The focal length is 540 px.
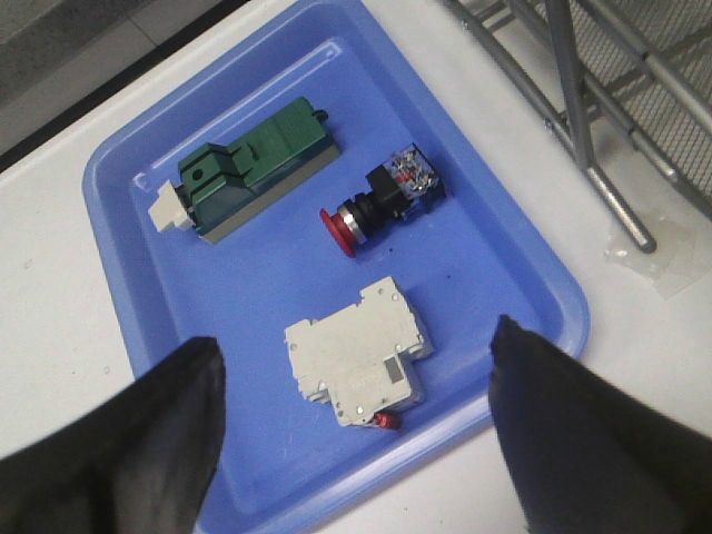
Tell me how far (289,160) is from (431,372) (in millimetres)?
170

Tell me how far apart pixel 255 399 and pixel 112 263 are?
149 millimetres

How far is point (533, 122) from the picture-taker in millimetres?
362

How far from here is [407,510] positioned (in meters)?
0.305

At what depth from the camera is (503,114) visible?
37.2cm

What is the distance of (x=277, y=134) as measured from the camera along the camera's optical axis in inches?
15.19

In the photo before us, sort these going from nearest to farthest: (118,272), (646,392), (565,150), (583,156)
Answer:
1. (646,392)
2. (583,156)
3. (565,150)
4. (118,272)

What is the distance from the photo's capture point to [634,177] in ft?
1.076

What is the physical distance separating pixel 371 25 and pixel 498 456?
0.979 ft

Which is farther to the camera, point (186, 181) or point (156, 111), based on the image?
point (156, 111)

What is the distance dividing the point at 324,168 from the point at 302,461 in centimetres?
19.9

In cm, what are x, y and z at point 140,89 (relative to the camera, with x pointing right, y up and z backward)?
(-19.7, 13.9, -49.9)

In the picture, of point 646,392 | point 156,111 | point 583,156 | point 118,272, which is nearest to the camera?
point 646,392

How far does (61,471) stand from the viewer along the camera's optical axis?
0.213ft

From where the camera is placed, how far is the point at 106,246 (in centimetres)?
40.9

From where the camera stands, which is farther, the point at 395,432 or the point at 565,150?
the point at 565,150

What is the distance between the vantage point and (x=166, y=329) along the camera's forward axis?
1.272ft

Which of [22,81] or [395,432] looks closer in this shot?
[395,432]

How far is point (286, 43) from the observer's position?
43.3cm

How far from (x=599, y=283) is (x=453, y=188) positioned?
0.104 metres

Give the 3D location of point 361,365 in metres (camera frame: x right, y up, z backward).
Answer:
(0.002, -0.068, -0.300)

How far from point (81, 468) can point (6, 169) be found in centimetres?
56.3

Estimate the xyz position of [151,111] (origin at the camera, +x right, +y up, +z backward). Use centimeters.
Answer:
(-16.4, 10.4, -43.8)
